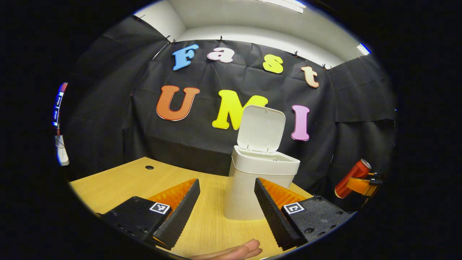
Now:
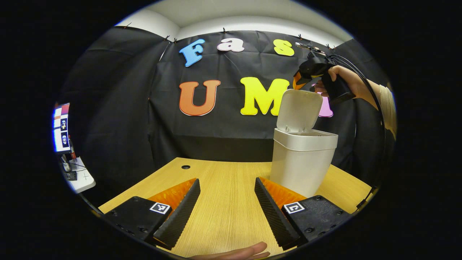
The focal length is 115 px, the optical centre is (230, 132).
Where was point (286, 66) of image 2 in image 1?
[269, 83]
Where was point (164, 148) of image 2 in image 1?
[135, 145]
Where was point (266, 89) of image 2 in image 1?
[242, 105]
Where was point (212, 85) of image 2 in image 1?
[190, 93]
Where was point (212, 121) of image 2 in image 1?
[183, 128]
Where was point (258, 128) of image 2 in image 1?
[226, 142]
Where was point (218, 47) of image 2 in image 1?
[209, 55]
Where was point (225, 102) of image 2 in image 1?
[198, 111]
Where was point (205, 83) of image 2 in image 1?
[185, 89]
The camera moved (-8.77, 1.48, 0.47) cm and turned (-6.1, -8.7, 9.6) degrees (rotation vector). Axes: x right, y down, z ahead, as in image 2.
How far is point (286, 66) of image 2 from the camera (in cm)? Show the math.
Match in image 1: (269, 83)
Lens distortion: too large to triangulate
Depth ~ 65.5 cm
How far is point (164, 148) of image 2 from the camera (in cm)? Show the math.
Match in image 1: (135, 145)
Lens distortion: too large to triangulate
Depth ~ 68.7 cm
